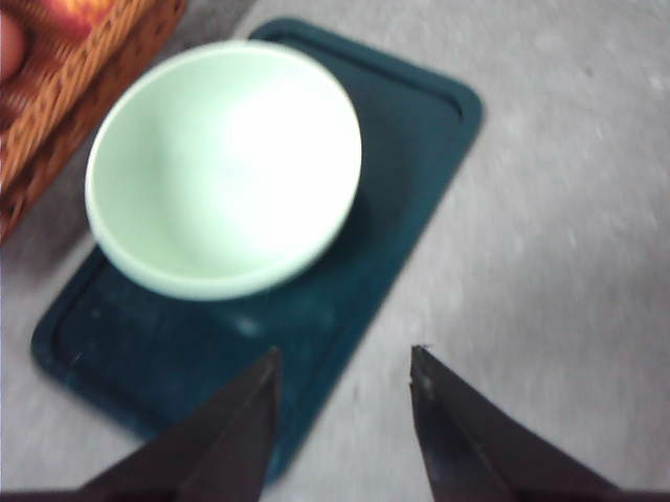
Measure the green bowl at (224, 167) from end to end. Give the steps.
Actual size ≈ 12.9 cm
Opposite edges: (87, 170), (359, 170)
Apparent size = 359 - 87 = 272 px
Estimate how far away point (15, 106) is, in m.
0.31
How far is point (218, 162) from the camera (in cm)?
27.6
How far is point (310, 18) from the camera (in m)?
0.32
